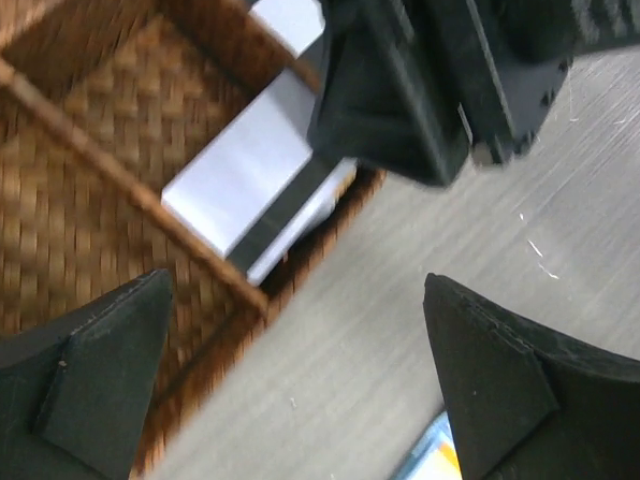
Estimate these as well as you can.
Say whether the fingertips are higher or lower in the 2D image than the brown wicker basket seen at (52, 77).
In the 2D image, the fingertips appear lower than the brown wicker basket seen at (52, 77).
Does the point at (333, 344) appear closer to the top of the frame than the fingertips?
No.
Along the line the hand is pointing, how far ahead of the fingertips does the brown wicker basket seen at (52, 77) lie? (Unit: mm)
121 mm ahead.
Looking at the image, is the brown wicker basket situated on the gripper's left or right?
Left, no doubt.
